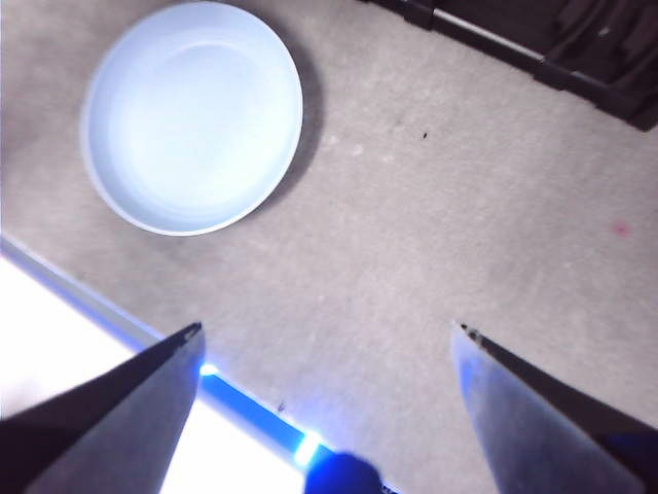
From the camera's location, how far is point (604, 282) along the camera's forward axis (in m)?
0.336

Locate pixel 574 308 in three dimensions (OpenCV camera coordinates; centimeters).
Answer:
(17.2, 4.6, 33.8)

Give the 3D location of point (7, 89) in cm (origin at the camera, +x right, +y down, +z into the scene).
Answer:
(-32.3, -15.4, 45.4)

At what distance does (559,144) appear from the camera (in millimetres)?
349

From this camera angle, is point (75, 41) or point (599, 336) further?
point (75, 41)

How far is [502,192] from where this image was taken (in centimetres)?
35.4

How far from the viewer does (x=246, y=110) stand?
0.402 m

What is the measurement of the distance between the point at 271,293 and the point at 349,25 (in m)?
0.235

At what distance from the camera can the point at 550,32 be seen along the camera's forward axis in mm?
351

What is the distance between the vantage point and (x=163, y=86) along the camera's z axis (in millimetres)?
418

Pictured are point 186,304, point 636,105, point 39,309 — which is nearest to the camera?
point 636,105

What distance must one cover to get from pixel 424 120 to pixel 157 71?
0.798 ft

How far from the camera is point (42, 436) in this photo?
6.1 centimetres

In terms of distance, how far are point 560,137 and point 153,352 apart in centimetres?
33.9

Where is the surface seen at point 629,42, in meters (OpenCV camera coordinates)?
(0.212, -0.147, 0.336)

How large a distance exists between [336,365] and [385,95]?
0.731ft

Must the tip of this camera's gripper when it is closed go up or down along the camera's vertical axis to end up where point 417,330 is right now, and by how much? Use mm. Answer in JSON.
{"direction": "down", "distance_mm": 40}

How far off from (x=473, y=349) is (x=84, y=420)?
0.277ft

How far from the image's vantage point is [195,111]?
0.411 m

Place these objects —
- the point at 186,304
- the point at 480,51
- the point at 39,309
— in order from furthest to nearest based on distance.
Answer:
1. the point at 39,309
2. the point at 186,304
3. the point at 480,51

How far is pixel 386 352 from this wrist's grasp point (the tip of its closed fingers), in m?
0.238

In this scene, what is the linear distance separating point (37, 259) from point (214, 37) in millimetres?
261

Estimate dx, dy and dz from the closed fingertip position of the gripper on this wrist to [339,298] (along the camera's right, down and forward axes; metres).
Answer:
(0.002, 0.017, 0.239)

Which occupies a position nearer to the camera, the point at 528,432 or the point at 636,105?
the point at 528,432

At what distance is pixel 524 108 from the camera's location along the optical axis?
35.7cm

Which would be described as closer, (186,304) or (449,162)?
(449,162)

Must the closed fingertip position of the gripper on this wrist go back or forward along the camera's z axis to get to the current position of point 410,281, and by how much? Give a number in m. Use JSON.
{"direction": "forward", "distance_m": 0.229}
